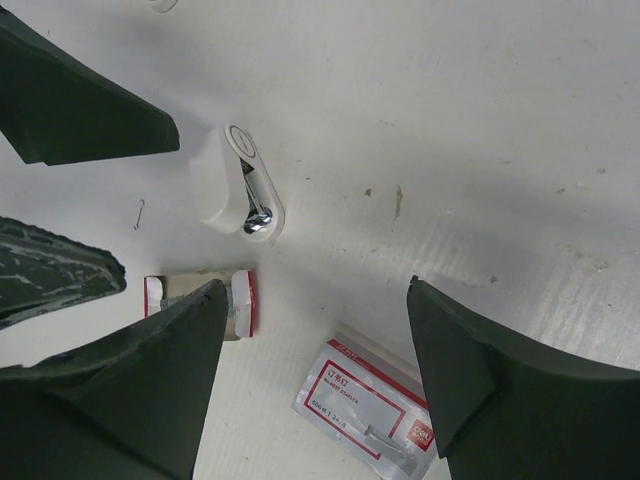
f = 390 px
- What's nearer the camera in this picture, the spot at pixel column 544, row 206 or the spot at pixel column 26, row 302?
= spot at pixel column 26, row 302
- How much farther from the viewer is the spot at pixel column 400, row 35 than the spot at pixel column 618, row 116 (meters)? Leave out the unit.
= 0.038
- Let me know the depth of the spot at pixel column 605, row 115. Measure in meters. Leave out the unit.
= 0.162
